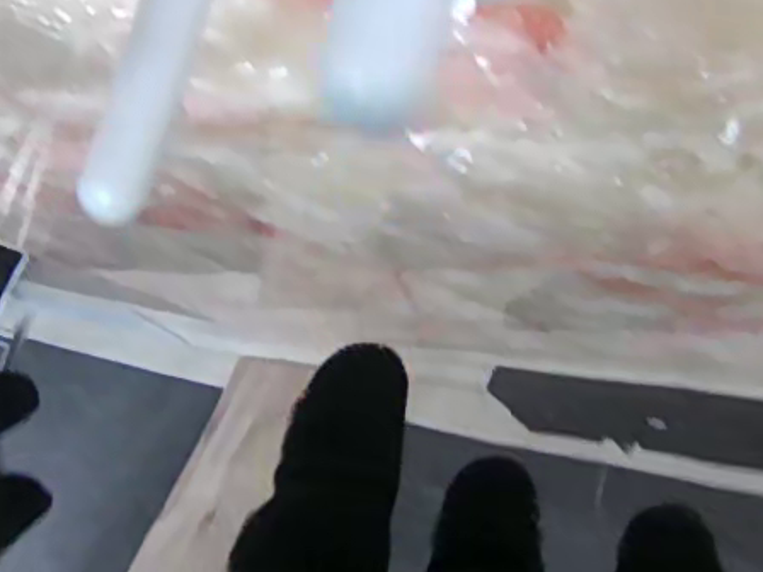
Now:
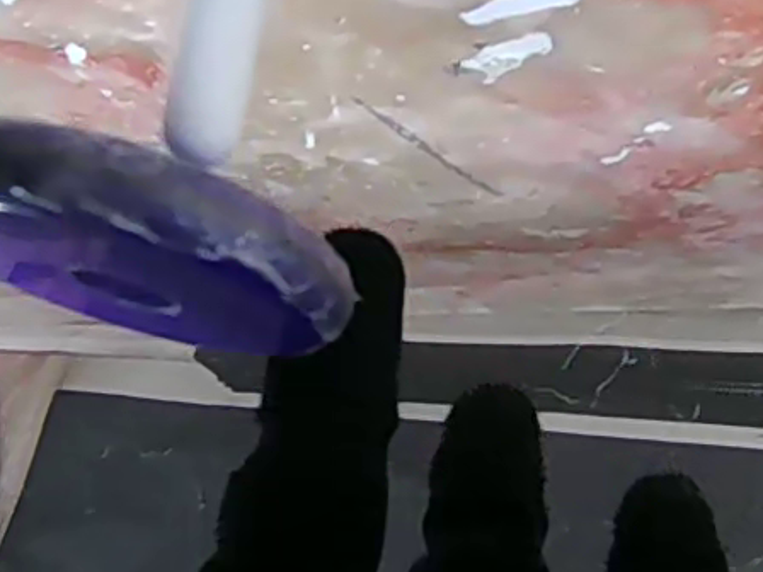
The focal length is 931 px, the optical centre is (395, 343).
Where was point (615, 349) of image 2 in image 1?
out of view
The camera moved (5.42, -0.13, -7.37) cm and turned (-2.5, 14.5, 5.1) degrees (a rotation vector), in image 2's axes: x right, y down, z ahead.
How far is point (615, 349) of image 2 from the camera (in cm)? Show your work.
In image 1: out of view, so can't triangulate
Estimated depth ≈ 55.0 cm
